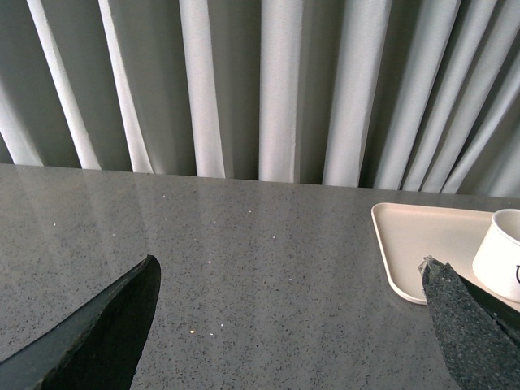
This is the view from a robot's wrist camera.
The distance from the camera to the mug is 0.38 m.
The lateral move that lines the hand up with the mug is 0.27 m right.
